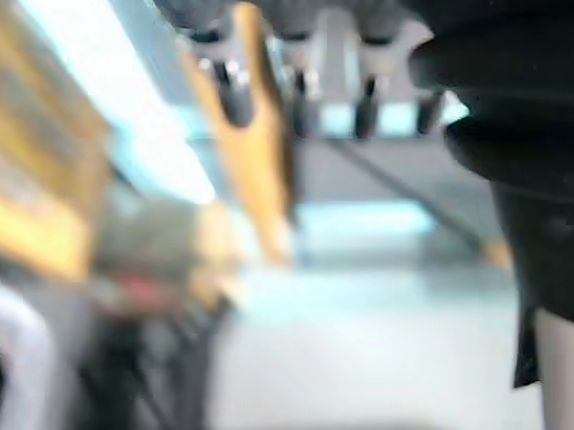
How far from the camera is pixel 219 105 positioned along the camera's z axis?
146 mm

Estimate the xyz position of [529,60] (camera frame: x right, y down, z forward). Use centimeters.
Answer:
(3.1, -2.0, 5.1)

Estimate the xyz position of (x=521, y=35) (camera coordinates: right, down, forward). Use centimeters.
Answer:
(3.0, -2.3, 5.1)

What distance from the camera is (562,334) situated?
75 mm

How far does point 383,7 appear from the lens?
9.1 cm

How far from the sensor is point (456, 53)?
0.199ft

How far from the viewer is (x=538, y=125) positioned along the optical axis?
5.9 cm

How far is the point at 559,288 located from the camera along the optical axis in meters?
0.07

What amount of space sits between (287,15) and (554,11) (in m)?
0.07

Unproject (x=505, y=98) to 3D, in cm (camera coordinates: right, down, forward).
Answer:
(3.3, -1.8, 5.9)

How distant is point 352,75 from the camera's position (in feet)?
0.40

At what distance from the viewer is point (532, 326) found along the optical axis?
83 millimetres

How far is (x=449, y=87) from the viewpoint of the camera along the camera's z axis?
0.218ft
